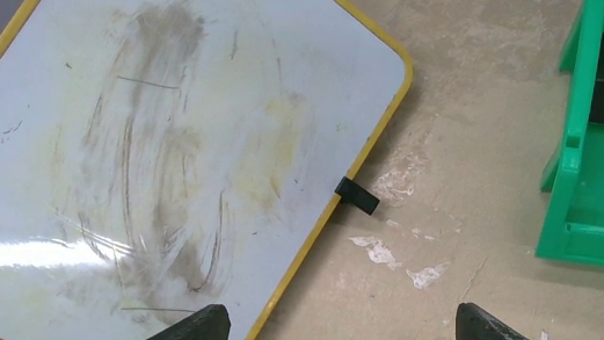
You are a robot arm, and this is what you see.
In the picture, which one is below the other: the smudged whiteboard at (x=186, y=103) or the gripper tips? the gripper tips
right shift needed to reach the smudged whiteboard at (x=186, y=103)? no
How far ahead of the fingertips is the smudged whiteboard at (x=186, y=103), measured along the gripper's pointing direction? 16.8 cm
